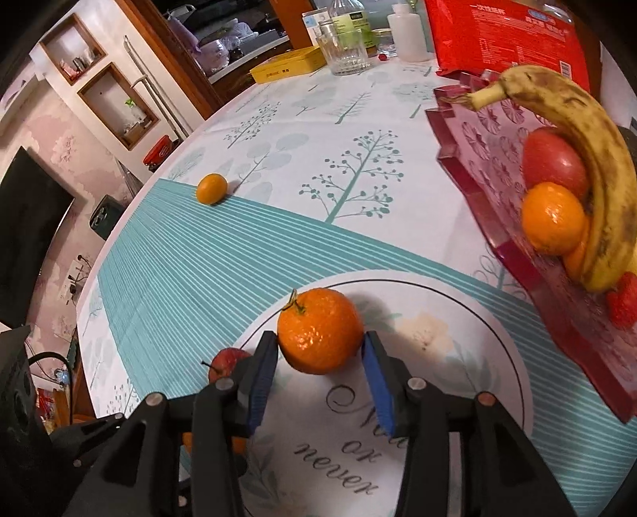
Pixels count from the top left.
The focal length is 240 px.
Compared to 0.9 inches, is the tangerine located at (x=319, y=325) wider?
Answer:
yes
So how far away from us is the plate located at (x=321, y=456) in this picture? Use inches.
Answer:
around 4.3 inches
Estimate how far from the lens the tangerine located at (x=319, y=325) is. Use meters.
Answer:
around 0.106 meters
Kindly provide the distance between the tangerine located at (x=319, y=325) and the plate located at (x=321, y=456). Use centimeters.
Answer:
around 8.1 centimeters
